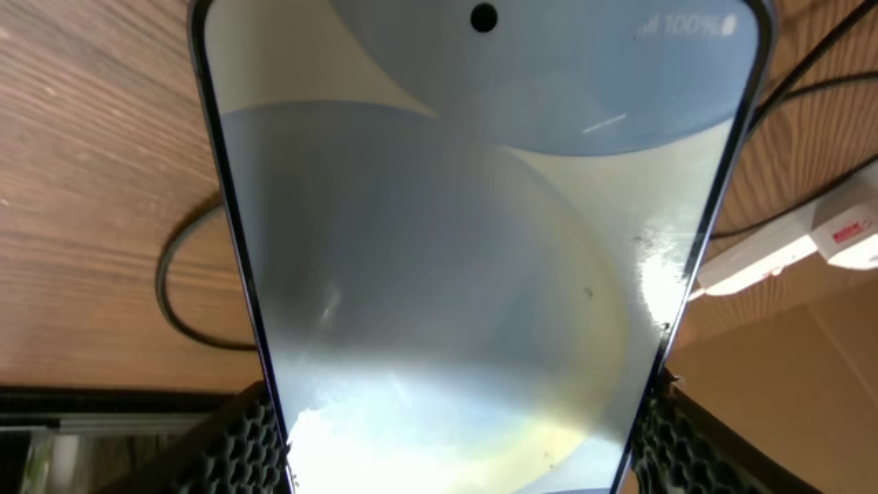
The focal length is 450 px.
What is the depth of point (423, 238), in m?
0.07
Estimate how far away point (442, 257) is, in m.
0.07
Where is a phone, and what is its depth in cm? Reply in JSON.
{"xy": [476, 148], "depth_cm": 6.3}
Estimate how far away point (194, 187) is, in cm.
18.6
